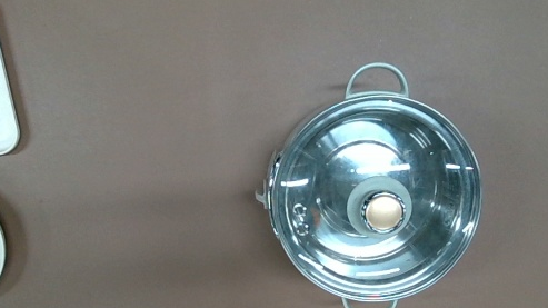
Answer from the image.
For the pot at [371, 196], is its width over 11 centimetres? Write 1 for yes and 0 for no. 1
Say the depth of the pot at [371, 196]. 0.448 metres, roughly.
